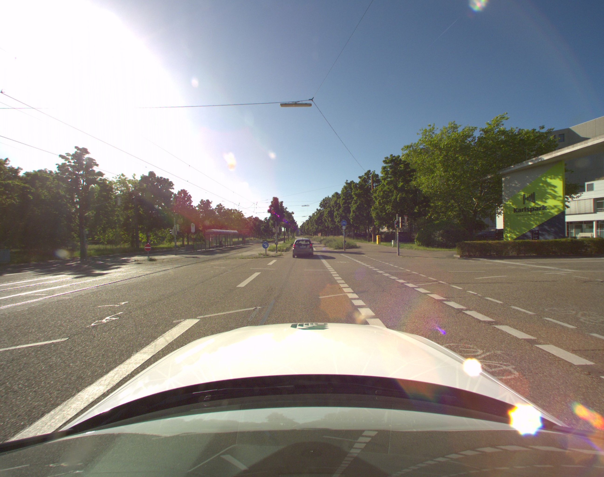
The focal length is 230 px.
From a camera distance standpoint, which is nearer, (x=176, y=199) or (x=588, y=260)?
(x=588, y=260)

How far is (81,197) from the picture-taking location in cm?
2686

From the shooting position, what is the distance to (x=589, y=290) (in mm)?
6221

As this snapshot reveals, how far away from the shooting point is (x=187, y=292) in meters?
6.73

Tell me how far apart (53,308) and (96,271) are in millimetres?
8838

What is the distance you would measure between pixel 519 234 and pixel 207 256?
1243 inches

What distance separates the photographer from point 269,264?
13703 millimetres

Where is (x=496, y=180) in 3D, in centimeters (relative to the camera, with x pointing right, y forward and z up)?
(2408, 2858, 704)

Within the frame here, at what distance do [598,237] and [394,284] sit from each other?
1910 centimetres

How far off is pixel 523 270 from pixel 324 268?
27.7 ft

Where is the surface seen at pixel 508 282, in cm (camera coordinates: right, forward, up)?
(652, 727, -143)

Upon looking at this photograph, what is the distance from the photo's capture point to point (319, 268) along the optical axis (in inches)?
445

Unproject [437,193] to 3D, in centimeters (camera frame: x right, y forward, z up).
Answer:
(1519, 2626, 505)

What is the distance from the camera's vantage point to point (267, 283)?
7881 millimetres

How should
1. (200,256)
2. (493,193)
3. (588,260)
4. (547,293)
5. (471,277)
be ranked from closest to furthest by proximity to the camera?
(547,293)
(471,277)
(588,260)
(200,256)
(493,193)

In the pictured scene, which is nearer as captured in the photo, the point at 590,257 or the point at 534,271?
the point at 534,271

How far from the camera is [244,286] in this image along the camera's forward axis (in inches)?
295

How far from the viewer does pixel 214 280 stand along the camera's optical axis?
871 centimetres

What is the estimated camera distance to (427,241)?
2459 centimetres

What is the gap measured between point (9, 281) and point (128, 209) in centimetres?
3893

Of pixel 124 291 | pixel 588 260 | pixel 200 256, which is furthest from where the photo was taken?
pixel 200 256

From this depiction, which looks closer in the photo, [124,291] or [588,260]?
[124,291]

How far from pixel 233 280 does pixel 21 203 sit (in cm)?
2791
